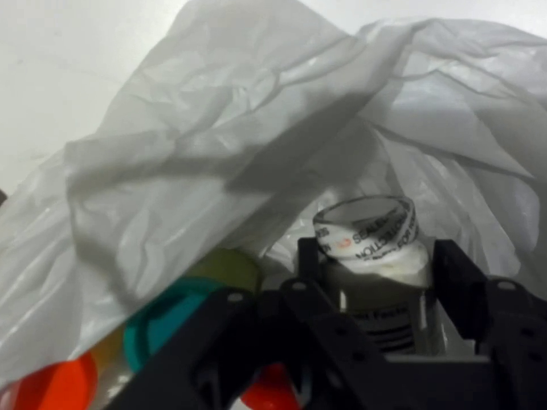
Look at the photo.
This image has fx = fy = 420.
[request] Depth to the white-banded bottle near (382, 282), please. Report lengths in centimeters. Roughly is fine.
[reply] 14 centimeters
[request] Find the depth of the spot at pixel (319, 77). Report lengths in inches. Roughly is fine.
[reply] 5 inches
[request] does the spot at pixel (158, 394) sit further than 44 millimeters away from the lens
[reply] yes
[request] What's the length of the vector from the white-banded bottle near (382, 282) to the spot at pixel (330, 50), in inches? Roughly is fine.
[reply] 3 inches
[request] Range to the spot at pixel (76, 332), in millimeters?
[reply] 120 millimeters
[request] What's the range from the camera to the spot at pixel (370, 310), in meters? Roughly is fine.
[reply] 0.14 meters
